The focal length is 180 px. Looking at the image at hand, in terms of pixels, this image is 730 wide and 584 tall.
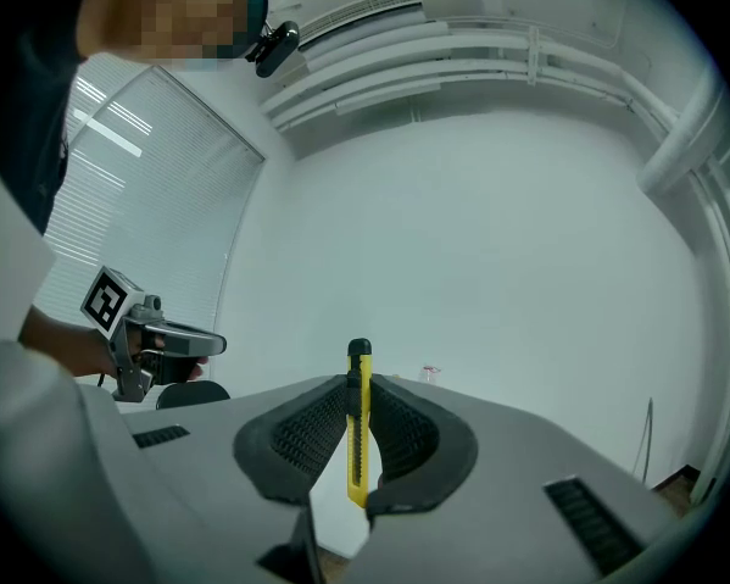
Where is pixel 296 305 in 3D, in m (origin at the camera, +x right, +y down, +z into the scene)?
(-0.408, 0.082, 1.062)

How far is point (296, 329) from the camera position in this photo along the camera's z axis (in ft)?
3.35

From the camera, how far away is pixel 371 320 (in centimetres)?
87.9

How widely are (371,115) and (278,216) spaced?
130.2cm

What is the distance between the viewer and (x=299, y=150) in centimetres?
151.0

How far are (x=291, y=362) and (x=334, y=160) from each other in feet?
4.98

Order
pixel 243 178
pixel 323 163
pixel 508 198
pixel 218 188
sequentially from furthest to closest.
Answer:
pixel 323 163 > pixel 243 178 > pixel 218 188 > pixel 508 198

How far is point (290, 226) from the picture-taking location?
1265 mm

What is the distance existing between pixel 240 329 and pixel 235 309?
14.6cm

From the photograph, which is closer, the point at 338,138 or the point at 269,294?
the point at 269,294

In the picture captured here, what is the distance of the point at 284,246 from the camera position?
4.037 ft

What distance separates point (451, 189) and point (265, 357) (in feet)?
4.92

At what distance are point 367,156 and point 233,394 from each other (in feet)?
6.21

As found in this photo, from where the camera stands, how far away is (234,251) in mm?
1048

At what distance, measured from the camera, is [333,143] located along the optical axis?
54.00 inches

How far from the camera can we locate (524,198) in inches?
27.98

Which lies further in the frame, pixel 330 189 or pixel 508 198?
pixel 330 189

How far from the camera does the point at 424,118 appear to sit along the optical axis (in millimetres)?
1073

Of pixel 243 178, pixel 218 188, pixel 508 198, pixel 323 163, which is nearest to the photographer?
pixel 508 198

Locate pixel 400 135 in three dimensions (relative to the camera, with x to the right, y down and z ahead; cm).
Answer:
(26.8, -116.8, 111.0)

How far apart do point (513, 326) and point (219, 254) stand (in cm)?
161.1

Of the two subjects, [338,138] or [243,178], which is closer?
[243,178]

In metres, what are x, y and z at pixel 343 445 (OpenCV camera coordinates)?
(-0.081, 0.577, 0.577)
